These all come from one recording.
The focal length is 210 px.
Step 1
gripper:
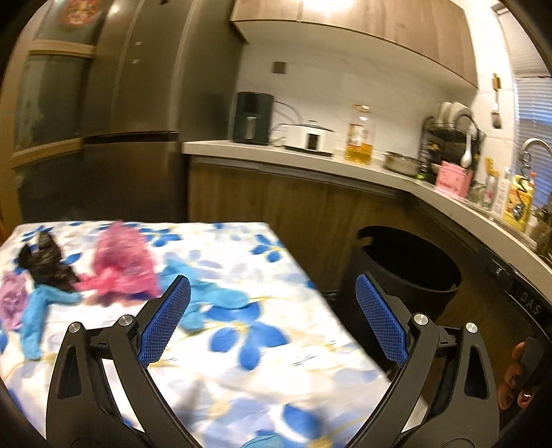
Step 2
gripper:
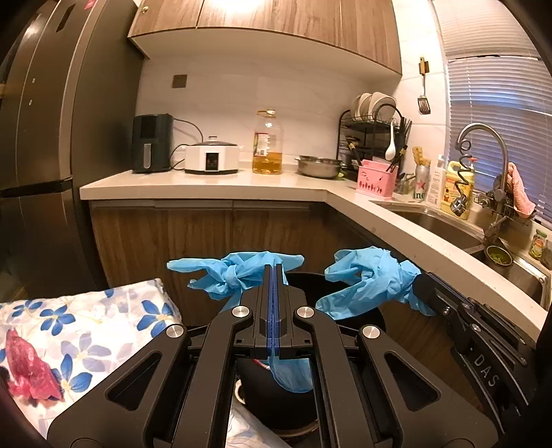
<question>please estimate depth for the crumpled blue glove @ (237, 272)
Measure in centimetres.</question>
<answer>14.9 centimetres</answer>
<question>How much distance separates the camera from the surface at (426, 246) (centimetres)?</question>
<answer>32.1 centimetres</answer>
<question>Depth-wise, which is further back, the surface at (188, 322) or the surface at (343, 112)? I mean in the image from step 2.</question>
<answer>The surface at (343, 112)</answer>
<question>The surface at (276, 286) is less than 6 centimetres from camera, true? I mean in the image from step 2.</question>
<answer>No</answer>
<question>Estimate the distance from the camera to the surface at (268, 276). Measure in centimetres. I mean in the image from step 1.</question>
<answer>34.2 centimetres</answer>
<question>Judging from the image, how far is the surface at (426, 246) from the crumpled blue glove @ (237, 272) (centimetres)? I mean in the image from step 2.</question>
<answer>36.1 centimetres</answer>
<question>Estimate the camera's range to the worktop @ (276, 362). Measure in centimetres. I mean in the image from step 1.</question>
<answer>18.5 centimetres</answer>
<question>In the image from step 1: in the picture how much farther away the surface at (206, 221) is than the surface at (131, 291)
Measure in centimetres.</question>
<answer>75.6 centimetres</answer>
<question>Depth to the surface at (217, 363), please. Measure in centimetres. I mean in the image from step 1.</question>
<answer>16.9 centimetres</answer>
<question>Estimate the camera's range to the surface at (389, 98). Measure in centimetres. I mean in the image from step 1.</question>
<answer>108.2 centimetres</answer>
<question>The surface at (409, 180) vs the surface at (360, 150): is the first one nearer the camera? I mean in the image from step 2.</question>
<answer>Yes</answer>
